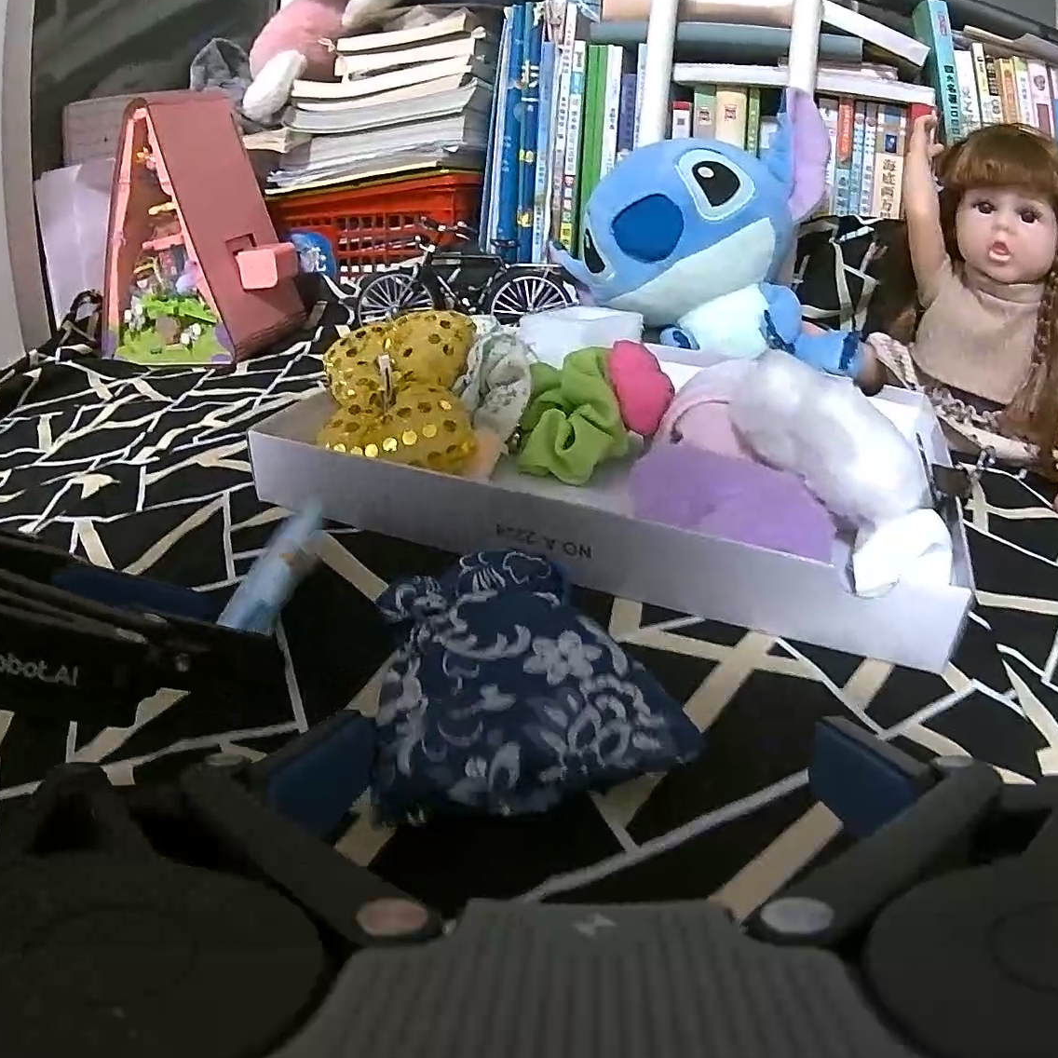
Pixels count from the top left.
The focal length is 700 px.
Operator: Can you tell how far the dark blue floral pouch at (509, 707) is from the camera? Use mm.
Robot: 157 millimeters
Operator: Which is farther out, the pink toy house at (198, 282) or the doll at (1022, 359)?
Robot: The pink toy house
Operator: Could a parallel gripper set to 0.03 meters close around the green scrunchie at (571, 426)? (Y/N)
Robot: N
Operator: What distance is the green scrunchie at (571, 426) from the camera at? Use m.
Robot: 0.312 meters
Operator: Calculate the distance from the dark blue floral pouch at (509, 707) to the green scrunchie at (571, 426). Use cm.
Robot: 18.0 centimeters
